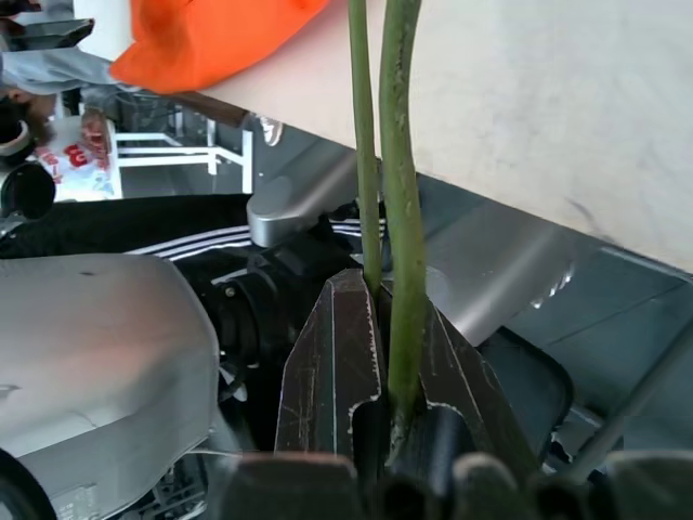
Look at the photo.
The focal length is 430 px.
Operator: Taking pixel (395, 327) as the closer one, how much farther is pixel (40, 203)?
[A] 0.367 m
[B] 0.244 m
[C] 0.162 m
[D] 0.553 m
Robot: A
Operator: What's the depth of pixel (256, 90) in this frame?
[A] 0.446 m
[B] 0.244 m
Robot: B
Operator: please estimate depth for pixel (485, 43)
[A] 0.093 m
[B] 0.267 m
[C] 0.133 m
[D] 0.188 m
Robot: C
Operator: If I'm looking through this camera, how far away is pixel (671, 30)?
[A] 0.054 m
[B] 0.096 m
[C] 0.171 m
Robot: B
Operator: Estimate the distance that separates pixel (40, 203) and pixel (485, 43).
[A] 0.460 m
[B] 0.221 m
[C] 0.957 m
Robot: A
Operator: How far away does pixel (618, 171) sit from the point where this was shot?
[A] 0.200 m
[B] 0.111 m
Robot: B
